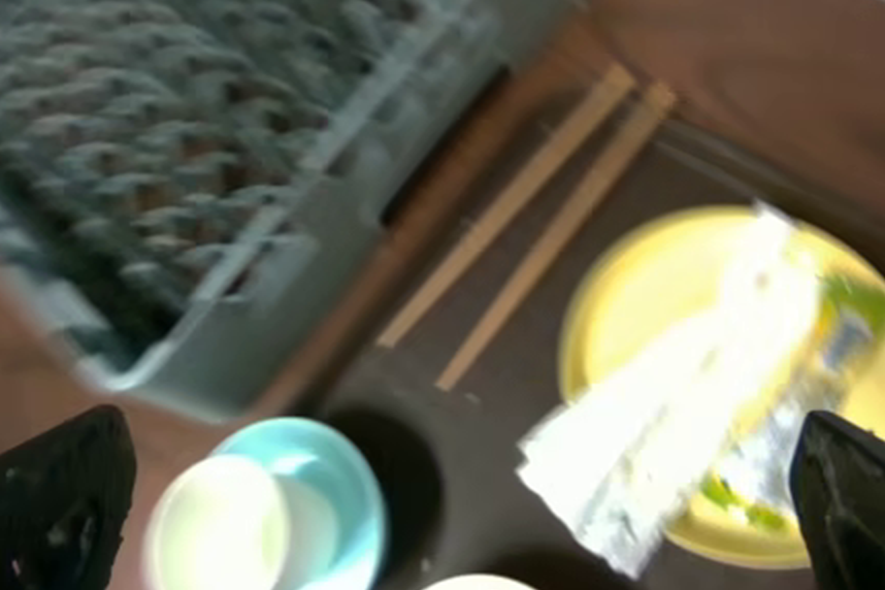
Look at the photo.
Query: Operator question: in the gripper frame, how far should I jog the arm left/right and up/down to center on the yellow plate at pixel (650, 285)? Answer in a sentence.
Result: Move 11 cm right and 13 cm down.
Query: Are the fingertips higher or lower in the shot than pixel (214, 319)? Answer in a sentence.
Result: The fingertips are lower in the shot.
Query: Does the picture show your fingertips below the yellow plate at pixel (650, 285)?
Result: Yes.
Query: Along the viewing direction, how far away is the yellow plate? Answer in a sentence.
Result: It's roughly 40 cm from the lens.
